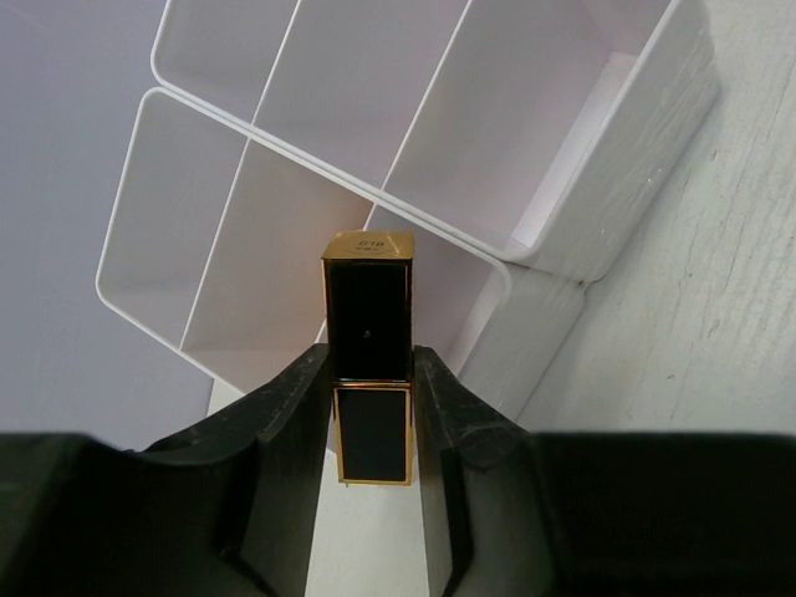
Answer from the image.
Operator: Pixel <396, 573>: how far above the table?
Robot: 0.0 centimetres.
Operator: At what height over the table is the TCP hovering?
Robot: 10.0 centimetres.
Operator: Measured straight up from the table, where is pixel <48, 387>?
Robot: 11.8 centimetres.
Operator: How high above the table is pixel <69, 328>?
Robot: 11.1 centimetres.
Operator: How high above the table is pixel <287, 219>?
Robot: 8.7 centimetres.
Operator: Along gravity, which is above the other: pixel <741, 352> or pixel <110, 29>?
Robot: Pixel <110, 29>.
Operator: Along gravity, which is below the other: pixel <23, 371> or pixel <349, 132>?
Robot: Pixel <349, 132>.
